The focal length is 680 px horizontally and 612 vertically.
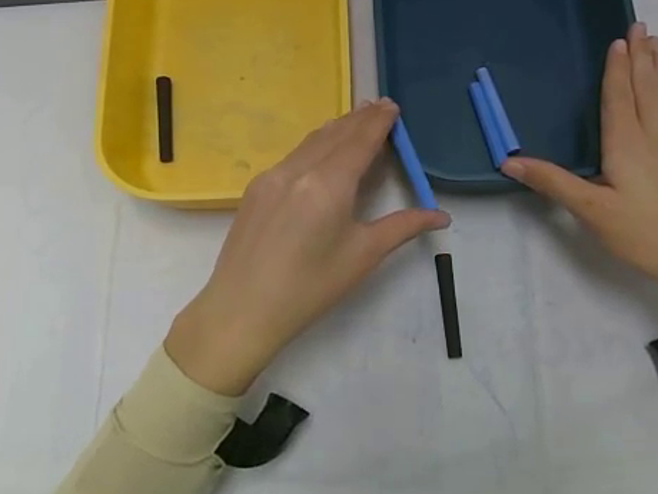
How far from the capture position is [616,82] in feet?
1.258

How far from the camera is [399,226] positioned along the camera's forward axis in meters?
0.371

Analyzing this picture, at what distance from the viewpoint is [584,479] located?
0.418m

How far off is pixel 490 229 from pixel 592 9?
0.661 ft

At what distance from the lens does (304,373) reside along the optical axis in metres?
0.442

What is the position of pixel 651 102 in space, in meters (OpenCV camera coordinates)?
(0.186, -0.092, 0.380)

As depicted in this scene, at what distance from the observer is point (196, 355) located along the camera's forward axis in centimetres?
33.4

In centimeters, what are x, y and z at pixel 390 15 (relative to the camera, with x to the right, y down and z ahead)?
(4.5, -18.8, 48.1)

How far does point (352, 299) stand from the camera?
17.85 inches

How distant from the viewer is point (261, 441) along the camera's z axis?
38.5 cm

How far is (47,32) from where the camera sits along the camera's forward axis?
1.880 ft

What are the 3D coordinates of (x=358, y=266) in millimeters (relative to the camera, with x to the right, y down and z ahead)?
(15, 11, 350)

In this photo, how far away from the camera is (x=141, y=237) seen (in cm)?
48.4
